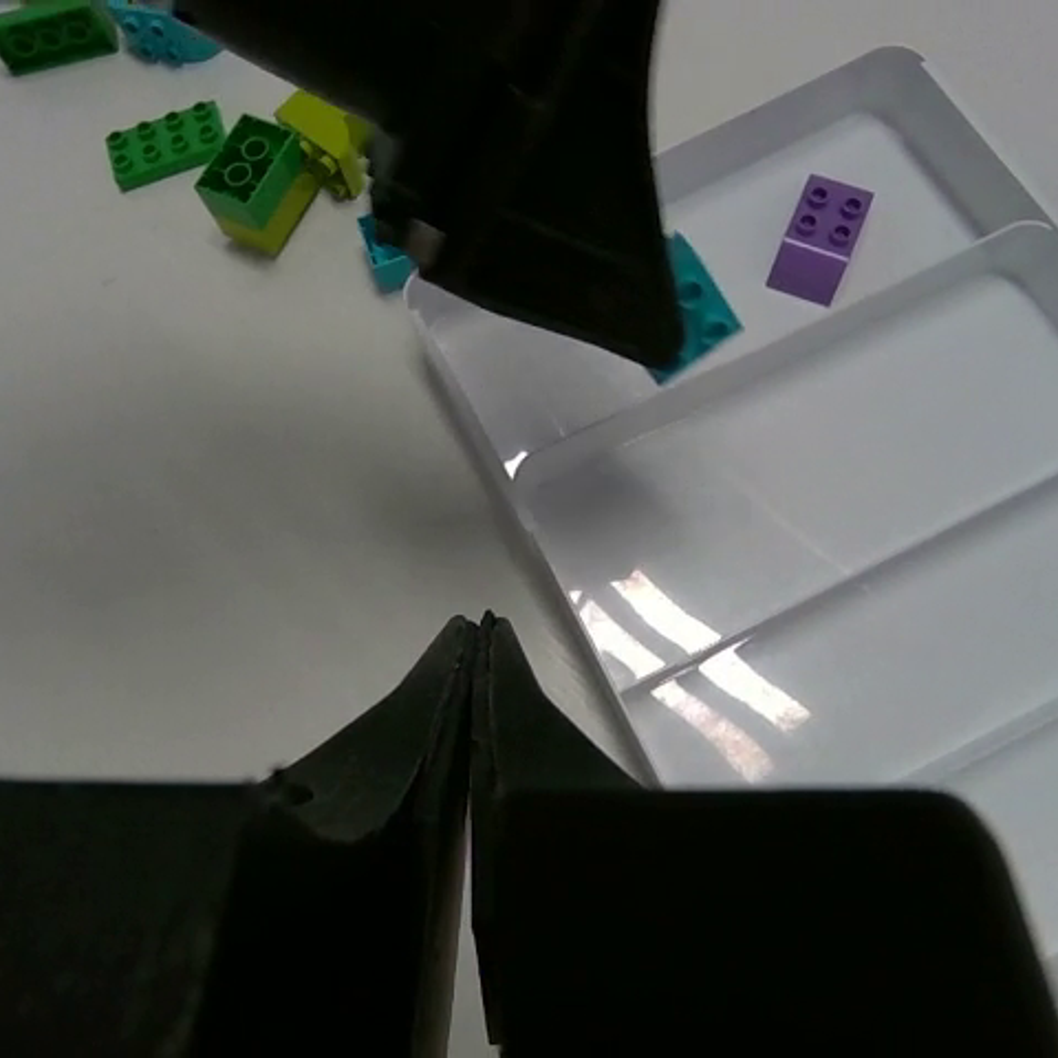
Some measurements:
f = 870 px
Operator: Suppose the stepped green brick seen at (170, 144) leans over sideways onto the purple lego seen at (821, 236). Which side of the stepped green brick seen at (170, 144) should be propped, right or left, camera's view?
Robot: right
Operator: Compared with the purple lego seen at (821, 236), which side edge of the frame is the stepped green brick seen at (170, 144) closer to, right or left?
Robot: left
